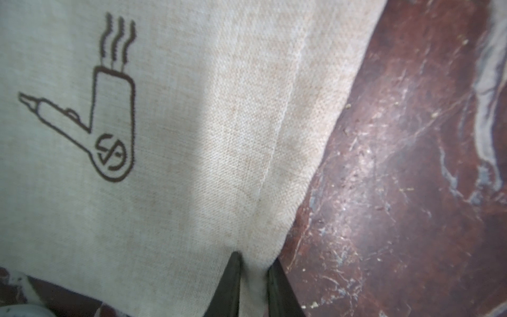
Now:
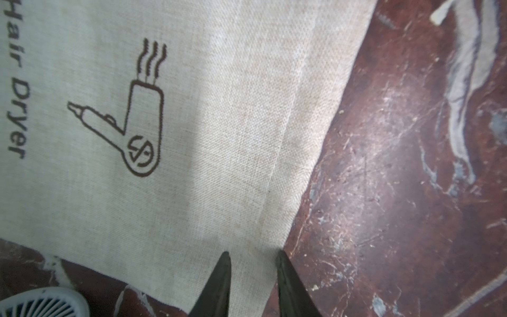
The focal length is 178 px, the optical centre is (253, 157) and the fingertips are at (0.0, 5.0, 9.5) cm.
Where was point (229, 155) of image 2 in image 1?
[216, 156]
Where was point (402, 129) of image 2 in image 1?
[419, 127]
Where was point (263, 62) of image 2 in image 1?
[254, 44]
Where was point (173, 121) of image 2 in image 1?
[148, 116]
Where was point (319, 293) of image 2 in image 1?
[319, 311]
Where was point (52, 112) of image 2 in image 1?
[2, 105]
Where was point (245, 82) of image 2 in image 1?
[233, 69]
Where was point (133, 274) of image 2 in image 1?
[108, 292]
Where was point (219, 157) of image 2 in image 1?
[203, 158]
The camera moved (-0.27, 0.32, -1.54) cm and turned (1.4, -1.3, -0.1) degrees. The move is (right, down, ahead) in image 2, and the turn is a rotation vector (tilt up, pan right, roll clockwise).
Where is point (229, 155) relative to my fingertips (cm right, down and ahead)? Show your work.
Same point in image 1: (216, 156)
Lens distortion: small
Corrected for the turn = (216, 156) rotated by (-1.4, 1.3, 0.1) degrees = (220, 160)
Parallax in x = 220 − 229 = -9 px, too small to triangulate
Estimated depth ≈ 10.2 cm
Right of the camera = (x − centre x) × depth ÷ focal length = (229 − 253) × 10.2 ÷ 178 = -1.4 cm
Down from the camera = (y − centre y) × depth ÷ focal length = (155 − 157) × 10.2 ÷ 178 = -0.1 cm
Offset = (right, down, depth) − fingertips = (-1.4, -0.1, 10.2) − (0.0, 5.0, 9.5) = (-1.4, -5.1, 0.7) cm
If I closed now, would that point be between the fingertips? no
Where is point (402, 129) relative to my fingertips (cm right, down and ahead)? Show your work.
Same point in image 1: (419, 127)
Lens distortion: small
Corrected for the turn = (419, 127) rotated by (-1.4, 1.3, 0.1) degrees = (426, 131)
Parallax in x = 426 − 402 = 24 px
Pixels from centre = 426 − 253 = 173 px
Depth = (focal length × move right − pixels from centre × move ahead) ÷ parallax = (178 × (-0.27) − 173 × (-1.54)) ÷ 24 = (-48.06 − (-266.42)) ÷ 24 = 218.36 ÷ 24 = 9.1 cm
Right of the camera = (x − centre x) × depth ÷ focal length = (402 − 253) × 9.1 ÷ 178 = 7.6 cm
Down from the camera = (y − centre y) × depth ÷ focal length = (129 − 157) × 9.1 ÷ 178 = -1.4 cm
Offset = (right, down, depth) − fingertips = (7.6, -1.4, 9.1) − (0.0, 5.0, 9.5) = (7.6, -6.4, -0.4) cm
If I closed now, would that point be between the fingertips? no
